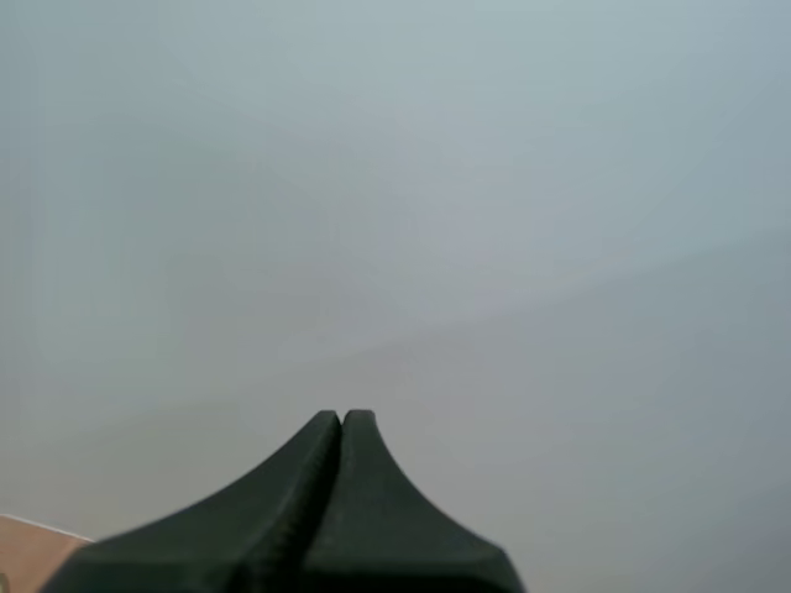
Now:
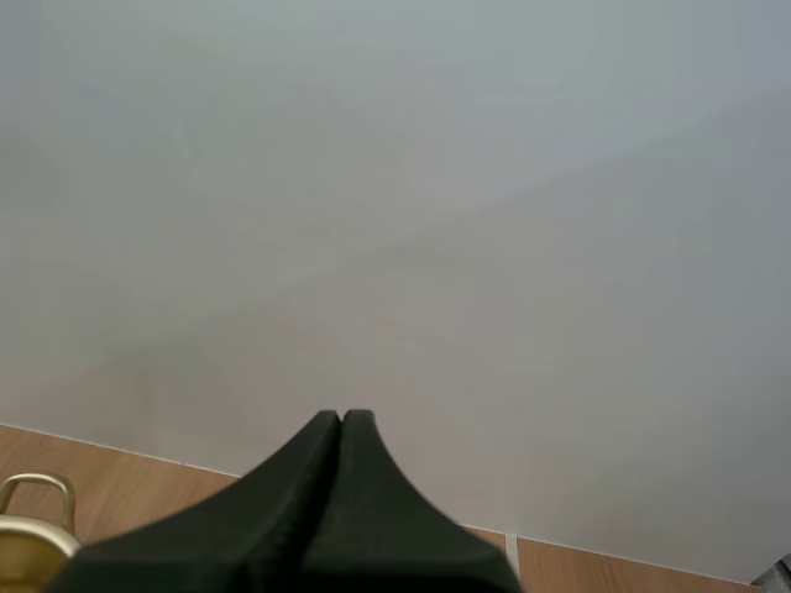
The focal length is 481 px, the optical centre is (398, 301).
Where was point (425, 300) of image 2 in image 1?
[413, 400]
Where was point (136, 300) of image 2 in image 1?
[114, 379]
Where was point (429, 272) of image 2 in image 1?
[419, 372]
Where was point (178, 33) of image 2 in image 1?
[194, 132]
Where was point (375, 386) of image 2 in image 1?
hidden
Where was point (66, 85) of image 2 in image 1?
[76, 169]
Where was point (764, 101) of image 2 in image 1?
[745, 236]
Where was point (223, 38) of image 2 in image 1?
[236, 140]
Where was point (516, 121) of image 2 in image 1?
[512, 236]
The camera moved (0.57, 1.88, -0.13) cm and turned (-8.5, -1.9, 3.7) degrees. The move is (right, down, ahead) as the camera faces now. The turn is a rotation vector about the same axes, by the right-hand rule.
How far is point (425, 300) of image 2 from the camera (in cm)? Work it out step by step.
Same point in image 1: (413, 400)
Lens distortion: small
Corrected for the turn = (413, 400) rotated by (8.5, 1.9, -3.7) degrees = (433, 326)
Shift in y = 326 - 300 = 26 px
Pixels from centre = 326 - 301 = 25 px
Depth = (focal length · move down - pixels from centre · move ahead) / shift = (481 · 1.88 - 25 · (-0.13)) / 26 = (904.28 - (-3.25)) / 26 = 907.53 / 26 = 34.9 cm
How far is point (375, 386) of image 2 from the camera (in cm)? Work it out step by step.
Same point in image 1: hidden, so can't triangulate
Depth by eye ≈ 40.3 cm
